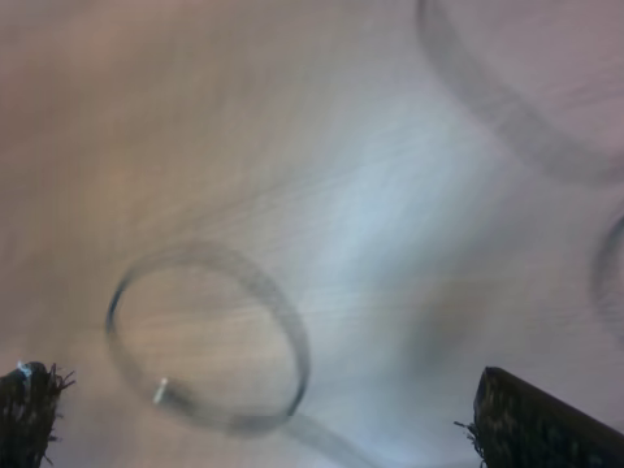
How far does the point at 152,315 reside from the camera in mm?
421

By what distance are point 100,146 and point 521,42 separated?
1.327 feet

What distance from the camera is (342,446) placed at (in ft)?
1.237

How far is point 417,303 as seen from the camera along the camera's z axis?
361 millimetres

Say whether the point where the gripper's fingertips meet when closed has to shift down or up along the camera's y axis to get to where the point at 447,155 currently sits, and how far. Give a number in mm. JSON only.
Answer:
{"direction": "up", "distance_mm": 98}

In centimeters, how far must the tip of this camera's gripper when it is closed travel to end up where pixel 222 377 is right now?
33.5

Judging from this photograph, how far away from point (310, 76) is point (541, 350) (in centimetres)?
29.4

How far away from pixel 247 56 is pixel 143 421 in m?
0.384

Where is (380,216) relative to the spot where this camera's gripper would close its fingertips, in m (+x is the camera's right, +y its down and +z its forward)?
(0.066, -0.049, 0.273)

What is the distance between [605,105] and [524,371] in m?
0.207

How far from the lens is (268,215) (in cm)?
39.0

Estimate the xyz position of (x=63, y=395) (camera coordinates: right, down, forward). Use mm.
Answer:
(-282, 183, 450)

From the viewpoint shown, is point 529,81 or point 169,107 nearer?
point 529,81

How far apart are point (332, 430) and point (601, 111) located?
0.333m

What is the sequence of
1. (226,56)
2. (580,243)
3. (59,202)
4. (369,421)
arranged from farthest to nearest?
(59,202), (226,56), (369,421), (580,243)

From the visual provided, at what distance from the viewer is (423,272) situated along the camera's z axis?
0.359 m

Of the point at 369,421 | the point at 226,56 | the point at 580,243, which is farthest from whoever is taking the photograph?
the point at 226,56

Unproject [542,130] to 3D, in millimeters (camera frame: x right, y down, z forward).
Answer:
(175, -79, 338)

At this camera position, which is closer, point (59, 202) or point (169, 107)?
point (169, 107)

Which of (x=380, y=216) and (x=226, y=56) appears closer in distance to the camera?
(x=380, y=216)

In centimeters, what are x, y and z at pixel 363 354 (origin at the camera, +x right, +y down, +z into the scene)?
(4.3, 10.4, 37.2)

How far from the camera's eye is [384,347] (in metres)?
0.368

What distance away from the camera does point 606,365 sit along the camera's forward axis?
1.085 ft

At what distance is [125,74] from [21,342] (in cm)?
33.3

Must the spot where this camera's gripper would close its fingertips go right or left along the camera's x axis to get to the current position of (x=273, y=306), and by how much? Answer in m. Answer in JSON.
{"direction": "left", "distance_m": 0.027}

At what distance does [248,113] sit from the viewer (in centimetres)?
39.4

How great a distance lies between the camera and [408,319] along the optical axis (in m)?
0.363
